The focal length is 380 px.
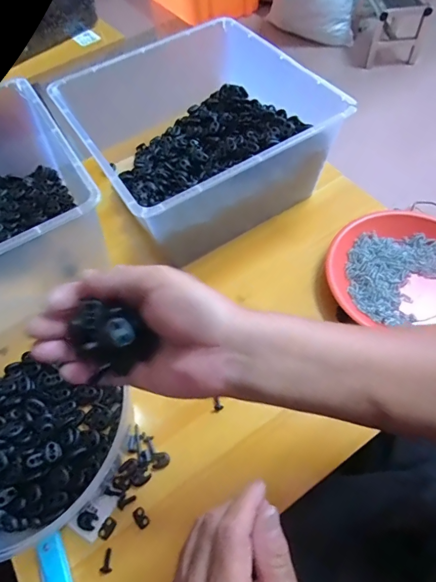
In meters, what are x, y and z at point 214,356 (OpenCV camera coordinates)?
(-0.002, 0.040, 0.234)

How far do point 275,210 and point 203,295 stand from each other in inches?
13.71

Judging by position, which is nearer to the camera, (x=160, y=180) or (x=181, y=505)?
(x=181, y=505)

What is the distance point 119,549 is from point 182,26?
2.15 meters

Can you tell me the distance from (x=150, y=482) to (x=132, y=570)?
0.07 meters

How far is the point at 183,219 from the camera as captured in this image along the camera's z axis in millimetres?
454

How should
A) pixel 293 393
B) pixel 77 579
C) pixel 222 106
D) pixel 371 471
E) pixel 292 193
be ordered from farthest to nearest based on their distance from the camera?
pixel 222 106 → pixel 292 193 → pixel 371 471 → pixel 77 579 → pixel 293 393

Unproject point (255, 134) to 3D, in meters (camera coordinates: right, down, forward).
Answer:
(0.054, -0.228, 0.561)

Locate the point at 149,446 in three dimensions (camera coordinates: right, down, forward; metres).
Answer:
(-0.072, 0.165, 0.407)

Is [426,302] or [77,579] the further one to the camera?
[426,302]

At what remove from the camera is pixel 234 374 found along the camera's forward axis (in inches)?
9.27

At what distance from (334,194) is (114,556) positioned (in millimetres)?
510

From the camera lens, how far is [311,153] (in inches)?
19.70

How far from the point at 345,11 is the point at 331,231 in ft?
5.00

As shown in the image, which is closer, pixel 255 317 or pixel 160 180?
pixel 255 317

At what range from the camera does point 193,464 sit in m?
0.40

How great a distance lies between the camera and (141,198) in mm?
549

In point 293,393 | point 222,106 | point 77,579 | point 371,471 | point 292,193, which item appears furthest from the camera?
point 222,106

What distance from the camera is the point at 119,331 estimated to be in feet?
0.83

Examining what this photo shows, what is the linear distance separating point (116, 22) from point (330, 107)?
1957mm

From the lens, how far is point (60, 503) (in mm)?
368

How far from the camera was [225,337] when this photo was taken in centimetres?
23.5

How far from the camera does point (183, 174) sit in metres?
0.58
